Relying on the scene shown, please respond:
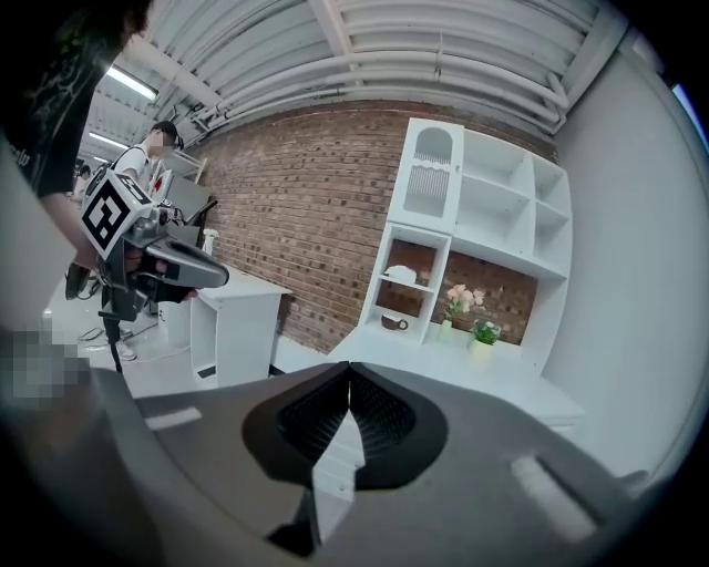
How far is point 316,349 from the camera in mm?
1157

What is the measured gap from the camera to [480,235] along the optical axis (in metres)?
0.81

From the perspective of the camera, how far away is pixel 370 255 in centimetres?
106.1

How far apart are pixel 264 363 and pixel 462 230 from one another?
4.816 feet

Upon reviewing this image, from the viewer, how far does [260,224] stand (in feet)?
4.27

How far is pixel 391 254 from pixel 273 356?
1197 millimetres

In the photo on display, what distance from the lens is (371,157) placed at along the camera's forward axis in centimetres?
105.1

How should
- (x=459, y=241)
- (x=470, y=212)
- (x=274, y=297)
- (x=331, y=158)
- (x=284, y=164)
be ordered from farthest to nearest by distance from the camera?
(x=284, y=164)
(x=331, y=158)
(x=274, y=297)
(x=470, y=212)
(x=459, y=241)

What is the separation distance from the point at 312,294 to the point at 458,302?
0.90 m

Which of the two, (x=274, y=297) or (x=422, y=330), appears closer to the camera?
(x=422, y=330)

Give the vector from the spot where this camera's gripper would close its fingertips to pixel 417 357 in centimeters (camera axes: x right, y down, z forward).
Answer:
(24.7, 23.1, 46.2)

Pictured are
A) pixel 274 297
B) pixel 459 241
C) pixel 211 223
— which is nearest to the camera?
pixel 459 241

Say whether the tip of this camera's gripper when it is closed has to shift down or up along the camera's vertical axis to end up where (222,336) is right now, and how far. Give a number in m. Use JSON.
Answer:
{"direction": "down", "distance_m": 0.222}

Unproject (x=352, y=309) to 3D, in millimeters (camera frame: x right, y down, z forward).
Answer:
(2, 189, 1090)

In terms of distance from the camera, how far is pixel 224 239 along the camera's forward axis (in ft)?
4.71

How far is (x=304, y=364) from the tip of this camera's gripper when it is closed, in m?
1.25

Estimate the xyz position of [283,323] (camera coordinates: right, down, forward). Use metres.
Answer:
(-0.542, 0.336, 1.231)

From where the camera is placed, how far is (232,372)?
0.78 metres

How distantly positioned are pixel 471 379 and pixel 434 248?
29.03 inches

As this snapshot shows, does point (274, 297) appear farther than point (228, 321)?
Yes

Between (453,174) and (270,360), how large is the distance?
1.72 m

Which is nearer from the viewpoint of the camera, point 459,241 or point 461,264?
point 459,241

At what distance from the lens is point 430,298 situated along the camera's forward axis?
2.388 feet

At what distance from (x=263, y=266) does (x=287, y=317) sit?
18.53 inches

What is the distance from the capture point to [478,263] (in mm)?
884

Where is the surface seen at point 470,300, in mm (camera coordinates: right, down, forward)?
(544, 92, 679)

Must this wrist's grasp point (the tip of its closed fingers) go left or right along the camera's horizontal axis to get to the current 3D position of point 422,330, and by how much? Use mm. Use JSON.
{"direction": "right", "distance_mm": 315}
